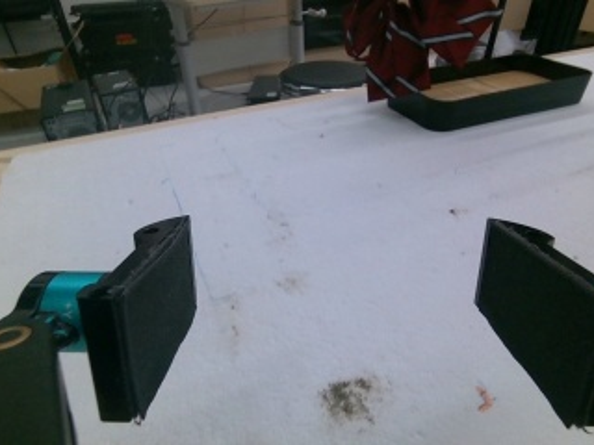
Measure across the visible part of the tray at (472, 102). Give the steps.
Real size ≈ 21.0 cm
Edges: (393, 109), (588, 70)
Size in the image = √((588 - 393)² + (109 - 70)²) = 199 px
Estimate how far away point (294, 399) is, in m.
0.17
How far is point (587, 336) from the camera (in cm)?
6.8
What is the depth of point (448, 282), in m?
0.22
